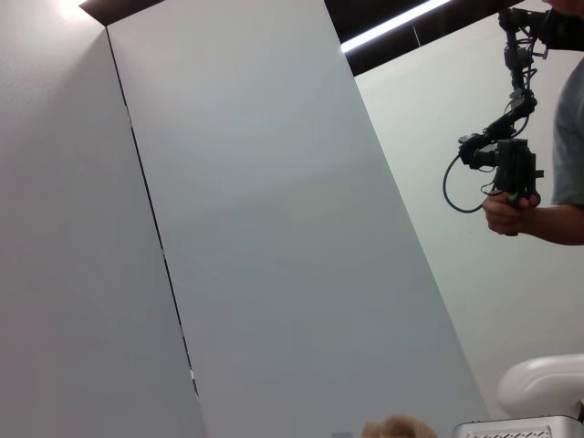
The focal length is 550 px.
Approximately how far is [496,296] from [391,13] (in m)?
2.778

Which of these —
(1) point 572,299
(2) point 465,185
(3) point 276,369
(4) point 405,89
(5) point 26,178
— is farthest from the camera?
(4) point 405,89

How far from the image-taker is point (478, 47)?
3119 mm

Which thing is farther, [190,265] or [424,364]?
[190,265]

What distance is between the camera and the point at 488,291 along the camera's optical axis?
102.57 inches

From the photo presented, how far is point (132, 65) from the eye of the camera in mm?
1052

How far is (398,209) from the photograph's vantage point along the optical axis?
2.868 ft

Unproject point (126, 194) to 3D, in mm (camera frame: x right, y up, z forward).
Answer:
(-268, 45, 938)

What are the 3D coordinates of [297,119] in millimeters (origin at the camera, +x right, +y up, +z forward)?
(21, 173, 946)

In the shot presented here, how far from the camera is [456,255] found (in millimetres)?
2759

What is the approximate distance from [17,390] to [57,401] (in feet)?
0.182

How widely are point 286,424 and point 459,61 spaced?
2788 millimetres

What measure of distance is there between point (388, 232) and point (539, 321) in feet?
6.151

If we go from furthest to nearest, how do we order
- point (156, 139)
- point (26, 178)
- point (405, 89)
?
point (405, 89) → point (156, 139) → point (26, 178)

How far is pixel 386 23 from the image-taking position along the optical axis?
421.7 cm

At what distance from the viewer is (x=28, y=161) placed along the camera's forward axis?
0.750 m

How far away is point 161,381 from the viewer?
0.837m

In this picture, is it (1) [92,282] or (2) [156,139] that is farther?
(2) [156,139]

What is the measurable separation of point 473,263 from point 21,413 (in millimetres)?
2404

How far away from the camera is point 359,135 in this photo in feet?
2.998

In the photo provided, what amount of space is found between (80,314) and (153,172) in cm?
34.3

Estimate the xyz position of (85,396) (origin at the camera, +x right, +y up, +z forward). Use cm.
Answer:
(-24.6, -21.5, 68.9)
